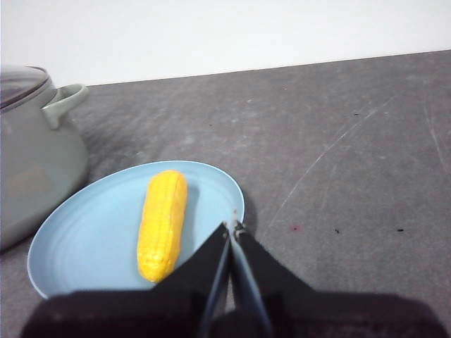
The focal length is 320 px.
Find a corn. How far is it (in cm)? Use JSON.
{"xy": [162, 224], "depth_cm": 27.5}
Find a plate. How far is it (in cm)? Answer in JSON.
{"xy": [77, 239], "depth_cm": 31.8}
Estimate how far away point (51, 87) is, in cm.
34.3
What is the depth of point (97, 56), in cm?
78.6
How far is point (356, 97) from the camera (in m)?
0.53
